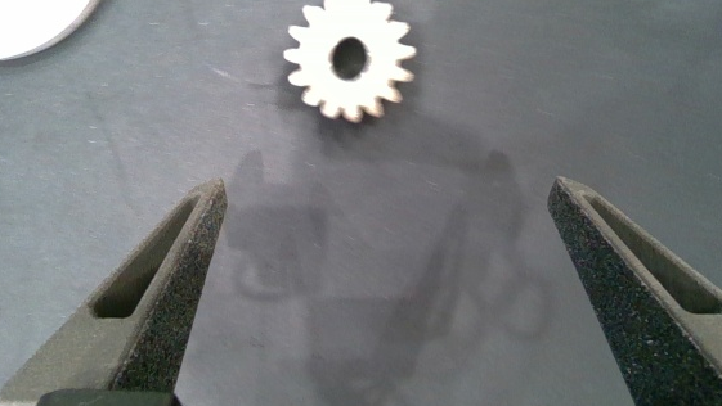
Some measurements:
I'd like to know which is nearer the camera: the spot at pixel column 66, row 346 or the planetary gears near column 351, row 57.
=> The spot at pixel column 66, row 346.
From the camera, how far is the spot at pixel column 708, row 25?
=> 167 mm.
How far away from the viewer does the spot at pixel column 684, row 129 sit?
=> 180 mm.
